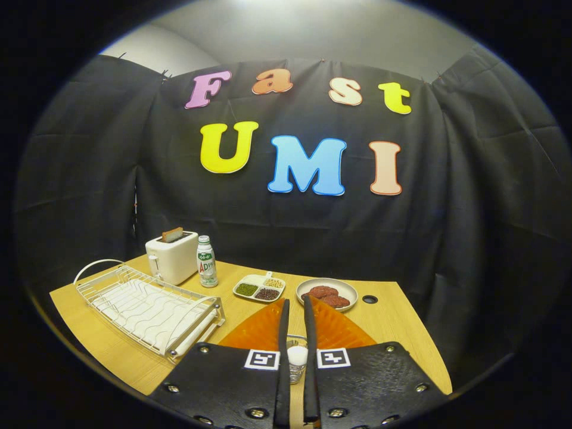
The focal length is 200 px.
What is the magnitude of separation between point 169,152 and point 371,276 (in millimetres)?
1323

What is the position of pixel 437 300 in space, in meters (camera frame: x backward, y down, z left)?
(-0.644, 0.476, -0.727)

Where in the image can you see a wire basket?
(143, 306)

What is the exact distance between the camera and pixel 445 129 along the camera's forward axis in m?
0.68

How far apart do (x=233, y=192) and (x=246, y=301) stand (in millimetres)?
578

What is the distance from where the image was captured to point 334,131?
0.83 metres

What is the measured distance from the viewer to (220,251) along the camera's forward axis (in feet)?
3.11

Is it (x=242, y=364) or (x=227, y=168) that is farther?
(x=227, y=168)

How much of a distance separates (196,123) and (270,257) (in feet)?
2.98

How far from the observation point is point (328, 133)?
2.730 feet

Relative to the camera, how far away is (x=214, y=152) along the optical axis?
34.98 inches

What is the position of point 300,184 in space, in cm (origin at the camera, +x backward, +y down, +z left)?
(-87.0, -15.6, -6.4)

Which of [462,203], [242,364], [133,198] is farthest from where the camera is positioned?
[133,198]

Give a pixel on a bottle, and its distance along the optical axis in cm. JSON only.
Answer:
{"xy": [205, 263], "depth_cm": 56.9}

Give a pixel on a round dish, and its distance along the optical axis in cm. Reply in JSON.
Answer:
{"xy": [328, 292], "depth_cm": 57.4}

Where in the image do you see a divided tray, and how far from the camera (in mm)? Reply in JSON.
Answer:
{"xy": [259, 288], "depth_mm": 600}

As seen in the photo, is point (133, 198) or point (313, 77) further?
point (133, 198)

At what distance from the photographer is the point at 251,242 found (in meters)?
0.93

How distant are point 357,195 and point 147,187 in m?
1.15

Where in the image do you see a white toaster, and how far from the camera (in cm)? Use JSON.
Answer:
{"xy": [172, 257], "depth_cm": 53.7}

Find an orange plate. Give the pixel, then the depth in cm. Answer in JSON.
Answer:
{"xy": [342, 328], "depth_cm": 8.7}

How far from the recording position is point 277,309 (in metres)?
0.12

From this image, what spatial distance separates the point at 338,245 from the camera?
880 millimetres
